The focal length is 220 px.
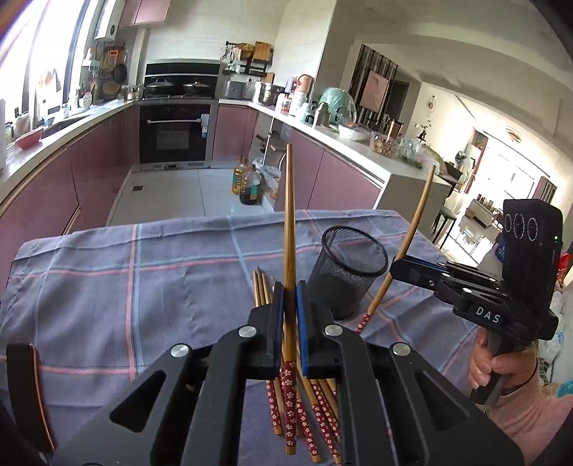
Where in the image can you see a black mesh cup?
(349, 271)

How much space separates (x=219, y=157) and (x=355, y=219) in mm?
2183

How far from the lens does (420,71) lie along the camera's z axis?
284.2 cm

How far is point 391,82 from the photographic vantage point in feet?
10.19

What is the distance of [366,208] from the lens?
83.1 cm

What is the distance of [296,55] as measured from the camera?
1.72 m

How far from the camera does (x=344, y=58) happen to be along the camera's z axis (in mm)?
1441

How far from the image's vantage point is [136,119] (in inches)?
62.97

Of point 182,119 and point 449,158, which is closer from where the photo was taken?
point 182,119

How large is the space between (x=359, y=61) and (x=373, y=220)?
3593 mm

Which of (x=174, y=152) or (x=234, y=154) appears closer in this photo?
(x=174, y=152)

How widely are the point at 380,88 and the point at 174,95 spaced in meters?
3.26

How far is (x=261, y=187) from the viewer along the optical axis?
1899mm

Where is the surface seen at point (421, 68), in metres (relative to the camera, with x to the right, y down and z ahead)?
(2.471, -3.031, 2.666)

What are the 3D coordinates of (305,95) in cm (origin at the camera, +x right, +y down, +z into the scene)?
(14.2, -113.8, 158.1)

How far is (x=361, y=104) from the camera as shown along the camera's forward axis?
313.8cm

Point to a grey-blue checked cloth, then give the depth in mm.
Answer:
(143, 272), 259 mm

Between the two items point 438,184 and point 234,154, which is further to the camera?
point 234,154

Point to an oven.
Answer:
[176, 133]

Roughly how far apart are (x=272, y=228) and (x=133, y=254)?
0.815 ft

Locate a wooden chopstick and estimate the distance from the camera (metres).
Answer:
(289,229), 0.143 metres
